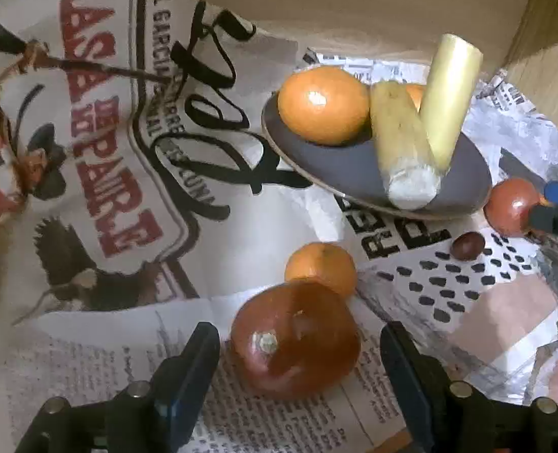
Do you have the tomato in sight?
yes
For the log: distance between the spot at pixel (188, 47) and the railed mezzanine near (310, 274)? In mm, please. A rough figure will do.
This photo doesn't show any railed mezzanine.
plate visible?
yes
